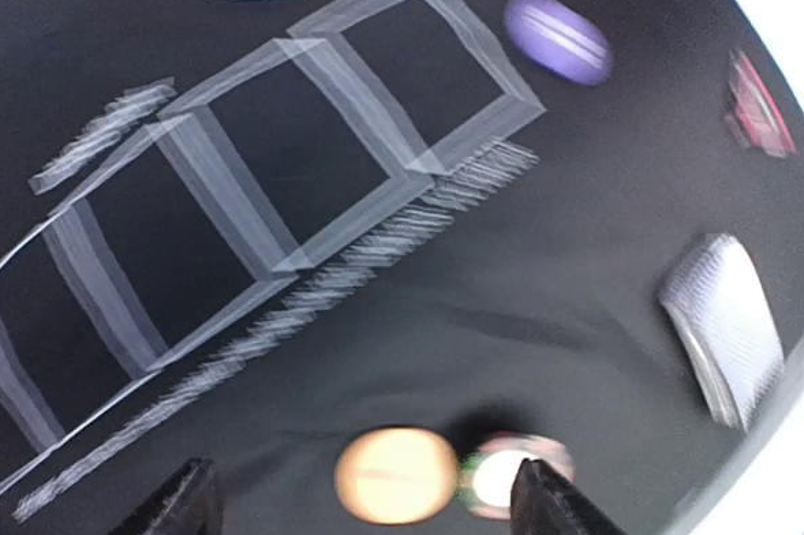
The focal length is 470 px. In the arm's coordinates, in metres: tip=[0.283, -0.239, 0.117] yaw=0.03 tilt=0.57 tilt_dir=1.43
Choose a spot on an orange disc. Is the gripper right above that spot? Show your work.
Orange disc: at (393, 472)
Spot straight below the gripper: (339, 393)
Offset right in the picture: about 0.025 m
Offset up in the picture: about -0.039 m
Picture right, in the arm's axes = (cos(yaw), sin(yaw)) = (cos(0.03), sin(0.03)) = (1.000, 0.030)
Picture up, in the arm's axes = (-sin(yaw), cos(yaw)) = (-0.030, 1.000)
Move = offset right * picture right + offset up * picture up = 0.025 * (1.000, 0.030) + (-0.039) * (-0.030, 1.000) = (0.026, -0.038) m
New position = tip + move = (0.283, -0.239) + (0.026, -0.038) = (0.309, -0.277) m
Length of the move = sqrt(0.026^2 + (-0.038)^2) = 0.046 m
Lined up (within 0.02 m)? 0.046 >= 0.02, so no
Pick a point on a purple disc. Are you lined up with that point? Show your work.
Purple disc: at (554, 36)
Spot straight below the gripper: (339, 393)
Offset right in the picture: about 0.120 m
Offset up in the picture: about 0.187 m
Picture right, in the arm's axes = (cos(yaw), sin(yaw)) = (cos(0.03), sin(0.03)) = (1.000, 0.030)
Picture up, in the arm's axes = (-sin(yaw), cos(yaw)) = (-0.030, 1.000)
Move = offset right * picture right + offset up * picture up = 0.120 * (1.000, 0.030) + 0.187 * (-0.030, 1.000) = (0.114, 0.191) m
New position = tip + move = (0.283, -0.239) + (0.114, 0.191) = (0.397, -0.048) m
Length of the move = sqrt(0.114^2 + 0.191^2) = 0.222 m
Lined up (within 0.02 m)? 0.222 >= 0.02, so no
